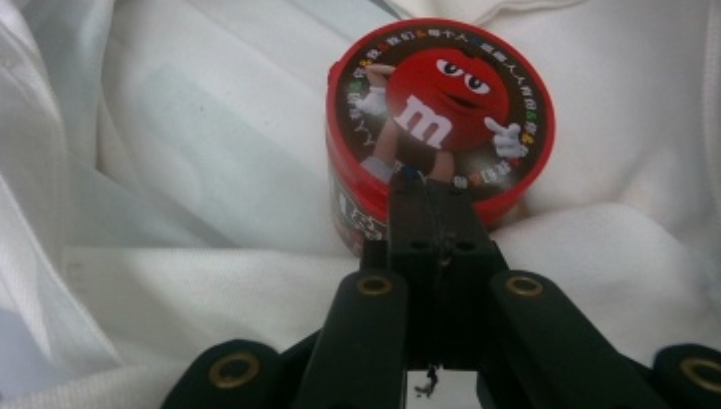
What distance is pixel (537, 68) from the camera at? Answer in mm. 164
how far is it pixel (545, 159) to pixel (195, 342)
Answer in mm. 129
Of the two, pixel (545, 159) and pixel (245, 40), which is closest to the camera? pixel (545, 159)
